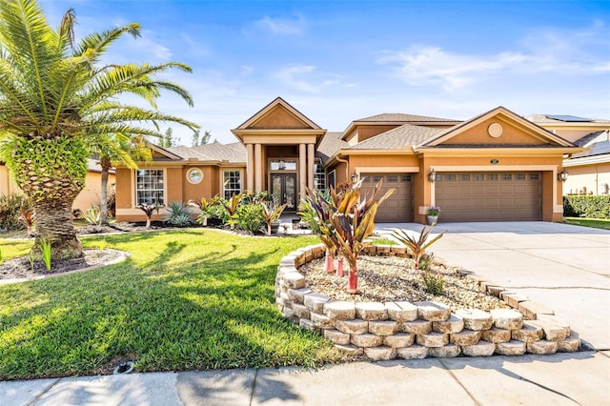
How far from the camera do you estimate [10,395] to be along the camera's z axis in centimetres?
248

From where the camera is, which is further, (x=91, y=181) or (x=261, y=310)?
(x=91, y=181)

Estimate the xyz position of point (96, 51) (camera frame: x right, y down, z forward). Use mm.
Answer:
(-4771, -3461, 6969)

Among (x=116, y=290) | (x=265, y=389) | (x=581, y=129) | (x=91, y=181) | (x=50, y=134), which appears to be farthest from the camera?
(x=581, y=129)

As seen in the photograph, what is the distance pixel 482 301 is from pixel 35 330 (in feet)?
17.3

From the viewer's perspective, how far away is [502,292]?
12.8 feet

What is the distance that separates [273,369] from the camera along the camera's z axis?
2.77 meters

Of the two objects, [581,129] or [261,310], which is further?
[581,129]

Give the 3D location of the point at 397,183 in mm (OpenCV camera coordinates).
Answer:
(4286, -901, 14031)

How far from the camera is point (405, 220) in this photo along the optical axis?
1412 cm

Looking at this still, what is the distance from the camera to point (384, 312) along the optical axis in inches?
122

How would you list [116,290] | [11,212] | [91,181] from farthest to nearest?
[91,181] → [11,212] → [116,290]

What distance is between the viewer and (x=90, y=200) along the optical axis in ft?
62.0

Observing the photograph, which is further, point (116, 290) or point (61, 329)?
point (116, 290)

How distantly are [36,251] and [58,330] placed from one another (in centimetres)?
453

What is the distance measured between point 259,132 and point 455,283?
36.9 feet

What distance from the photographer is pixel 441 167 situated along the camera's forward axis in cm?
1316

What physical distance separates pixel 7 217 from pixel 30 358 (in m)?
14.2

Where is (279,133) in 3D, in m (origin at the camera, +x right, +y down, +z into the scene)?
(-1.16, -3.17, 13.97)

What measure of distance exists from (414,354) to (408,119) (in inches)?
689

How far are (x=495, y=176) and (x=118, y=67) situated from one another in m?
14.6

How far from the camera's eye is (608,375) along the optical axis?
263 centimetres

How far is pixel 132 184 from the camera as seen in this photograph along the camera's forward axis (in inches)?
591
